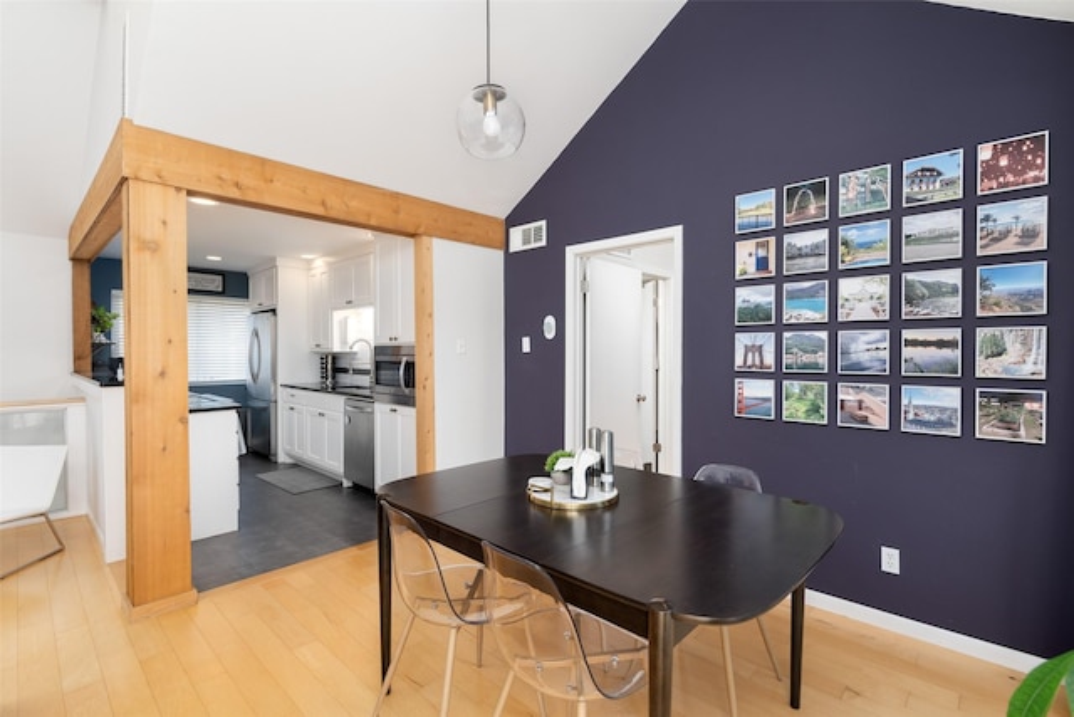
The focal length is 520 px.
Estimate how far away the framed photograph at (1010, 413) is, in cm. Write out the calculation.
Edges: (974, 416), (1046, 416)
Actual size: about 29.3 cm
Apparent size = 1046 - 974 = 72 px
Distance = focal length * actual size / apparent size = 520 * 29.3 / 72 = 211.6 cm
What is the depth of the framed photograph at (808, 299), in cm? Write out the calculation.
Edges: (782, 301), (828, 301)
Actual size: about 23.2 cm
Apparent size = 828 - 782 = 46 px
Distance = focal length * actual size / apparent size = 520 * 23.2 / 46 = 262.3 cm
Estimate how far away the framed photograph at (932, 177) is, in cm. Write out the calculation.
Edges: (902, 177), (963, 177)
Actual size: about 26.5 cm
Apparent size = 963 - 902 = 61 px
Distance = focal length * actual size / apparent size = 520 * 26.5 / 61 = 225.9 cm
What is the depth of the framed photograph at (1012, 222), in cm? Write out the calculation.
Edges: (976, 226), (1047, 226)
Actual size: about 28.7 cm
Apparent size = 1047 - 976 = 71 px
Distance = focal length * actual size / apparent size = 520 * 28.7 / 71 = 210.2 cm
